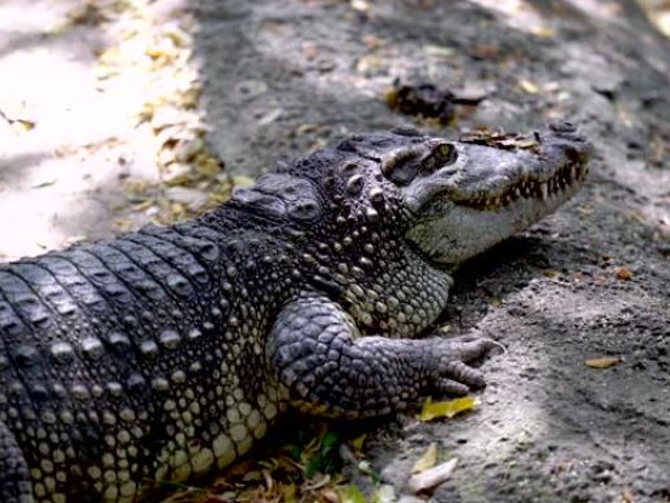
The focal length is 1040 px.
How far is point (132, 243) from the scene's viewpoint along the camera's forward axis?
410cm

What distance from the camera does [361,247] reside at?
4319 mm

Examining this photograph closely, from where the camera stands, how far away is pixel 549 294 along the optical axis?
463 cm

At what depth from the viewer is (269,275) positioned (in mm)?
4091

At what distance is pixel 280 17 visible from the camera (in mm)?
7530

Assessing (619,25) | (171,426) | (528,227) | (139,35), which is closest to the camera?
(171,426)

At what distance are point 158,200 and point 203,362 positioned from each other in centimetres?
219

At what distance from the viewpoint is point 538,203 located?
4.82 m

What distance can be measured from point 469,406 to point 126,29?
15.6ft

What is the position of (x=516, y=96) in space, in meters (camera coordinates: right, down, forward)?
(1.20, -1.03, 6.91)

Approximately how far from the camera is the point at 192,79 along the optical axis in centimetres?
691

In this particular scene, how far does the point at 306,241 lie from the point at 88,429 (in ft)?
3.84

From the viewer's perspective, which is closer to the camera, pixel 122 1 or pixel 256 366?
pixel 256 366

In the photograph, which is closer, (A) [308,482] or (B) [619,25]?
(A) [308,482]

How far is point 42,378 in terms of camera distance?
3.58 metres

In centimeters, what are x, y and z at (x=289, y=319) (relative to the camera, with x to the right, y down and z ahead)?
(-18, 26, 400)

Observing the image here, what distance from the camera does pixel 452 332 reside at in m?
4.48

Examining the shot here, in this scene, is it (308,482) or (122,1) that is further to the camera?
(122,1)

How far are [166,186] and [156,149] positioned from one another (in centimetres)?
42

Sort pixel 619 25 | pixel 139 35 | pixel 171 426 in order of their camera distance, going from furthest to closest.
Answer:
pixel 619 25
pixel 139 35
pixel 171 426

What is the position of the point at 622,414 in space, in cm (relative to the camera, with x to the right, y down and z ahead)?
(106, 60, 387)

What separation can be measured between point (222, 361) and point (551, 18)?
215 inches

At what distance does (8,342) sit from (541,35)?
5.49 metres
